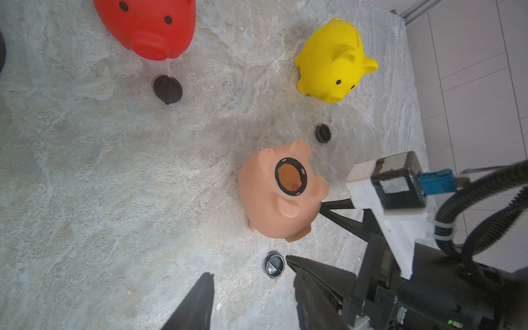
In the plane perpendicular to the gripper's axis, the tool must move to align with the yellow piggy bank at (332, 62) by 11.9cm right and 10.3cm up.
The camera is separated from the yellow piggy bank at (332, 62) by 28.4cm.
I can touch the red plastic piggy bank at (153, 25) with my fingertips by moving 10.3cm left, 12.9cm up and 16.5cm forward.
